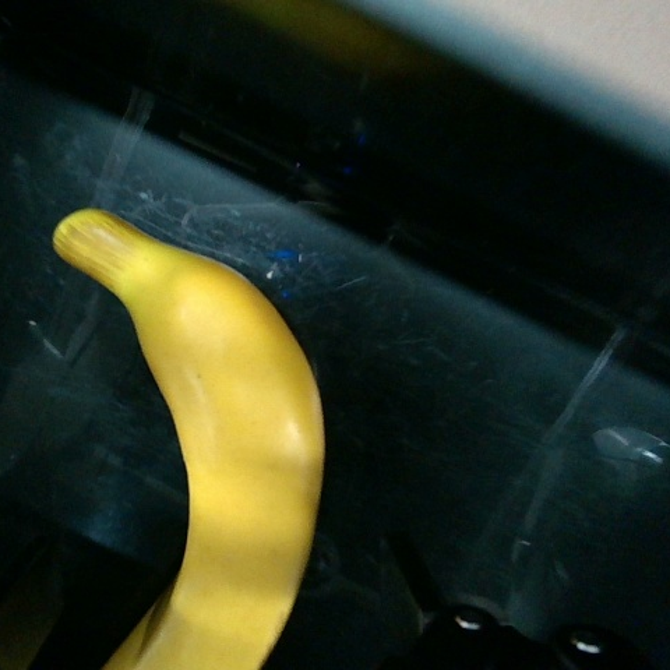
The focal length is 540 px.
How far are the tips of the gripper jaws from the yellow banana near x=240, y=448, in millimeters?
48 mm
